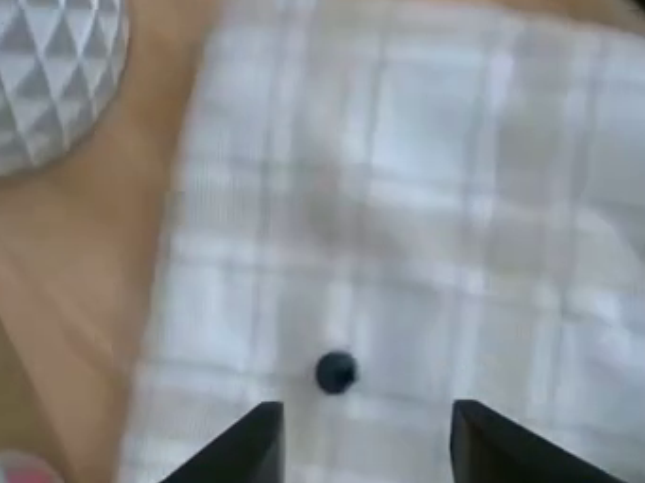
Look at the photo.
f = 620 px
Question: What left/right and up/down correction puts the white checked cloth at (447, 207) dead ahead of the jaws? Answer in a sentence.
Answer: Getting the TCP in line with the white checked cloth takes 1.4 inches right and 0.7 inches up.

